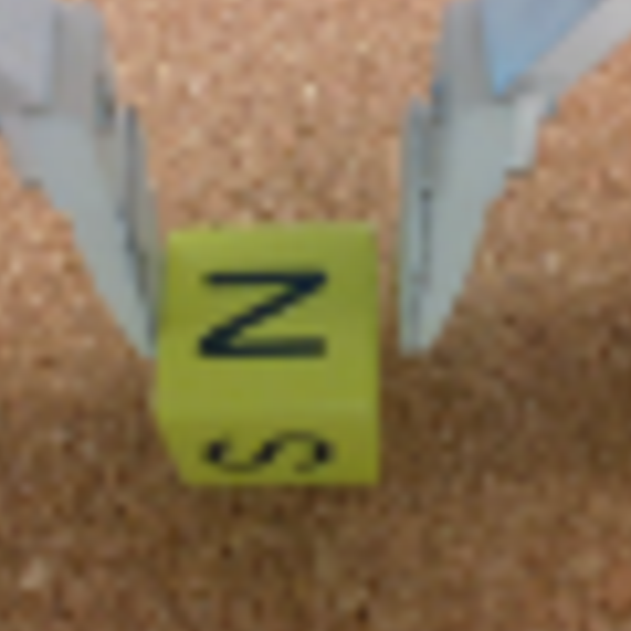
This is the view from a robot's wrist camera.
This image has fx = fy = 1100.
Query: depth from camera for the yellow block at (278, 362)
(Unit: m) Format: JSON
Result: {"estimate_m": 0.172}
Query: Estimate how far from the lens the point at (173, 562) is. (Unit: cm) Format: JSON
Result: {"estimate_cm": 19.3}
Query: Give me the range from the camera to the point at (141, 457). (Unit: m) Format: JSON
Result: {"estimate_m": 0.203}
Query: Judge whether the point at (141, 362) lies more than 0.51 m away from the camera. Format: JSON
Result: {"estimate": false}
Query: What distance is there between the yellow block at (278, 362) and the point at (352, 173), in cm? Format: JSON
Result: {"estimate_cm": 7.1}
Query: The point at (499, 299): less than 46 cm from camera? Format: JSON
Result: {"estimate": true}
